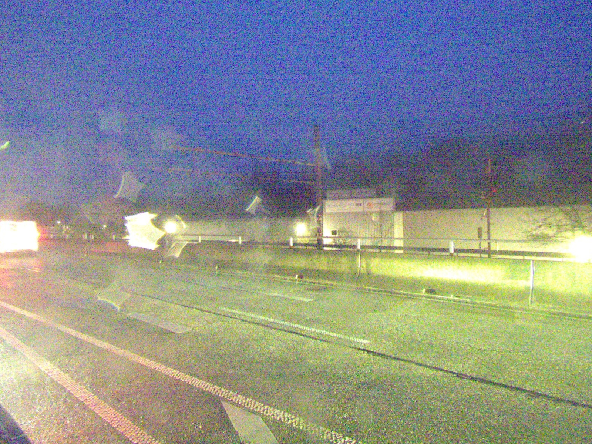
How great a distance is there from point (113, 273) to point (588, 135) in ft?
90.1

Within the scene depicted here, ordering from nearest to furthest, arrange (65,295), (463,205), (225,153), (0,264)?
(65,295) → (0,264) → (225,153) → (463,205)

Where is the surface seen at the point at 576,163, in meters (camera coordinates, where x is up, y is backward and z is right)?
(3.42, -23.01, 16.93)

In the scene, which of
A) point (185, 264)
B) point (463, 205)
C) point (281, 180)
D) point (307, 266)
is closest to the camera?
point (307, 266)

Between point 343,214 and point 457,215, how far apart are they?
1447 cm

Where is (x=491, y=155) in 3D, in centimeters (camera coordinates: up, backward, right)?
(241, -1413, 732)

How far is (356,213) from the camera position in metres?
50.9

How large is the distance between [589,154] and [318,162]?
1782 centimetres

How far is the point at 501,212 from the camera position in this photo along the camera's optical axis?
42.4 m

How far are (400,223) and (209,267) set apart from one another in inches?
1449

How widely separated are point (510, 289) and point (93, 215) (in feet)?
256

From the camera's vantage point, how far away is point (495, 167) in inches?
561

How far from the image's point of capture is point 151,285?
31.5ft

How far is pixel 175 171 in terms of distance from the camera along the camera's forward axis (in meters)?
19.7

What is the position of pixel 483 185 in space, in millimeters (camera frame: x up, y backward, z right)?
(1351, -14348, 7129)

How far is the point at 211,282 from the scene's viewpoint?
973 centimetres

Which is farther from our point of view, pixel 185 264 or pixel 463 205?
pixel 463 205

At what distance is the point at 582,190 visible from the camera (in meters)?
24.6

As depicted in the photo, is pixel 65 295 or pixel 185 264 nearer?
pixel 65 295

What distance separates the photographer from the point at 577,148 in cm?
2297

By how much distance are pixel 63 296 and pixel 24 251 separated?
1312cm

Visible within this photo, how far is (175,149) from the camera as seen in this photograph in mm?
19637

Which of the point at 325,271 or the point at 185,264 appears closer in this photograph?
the point at 325,271
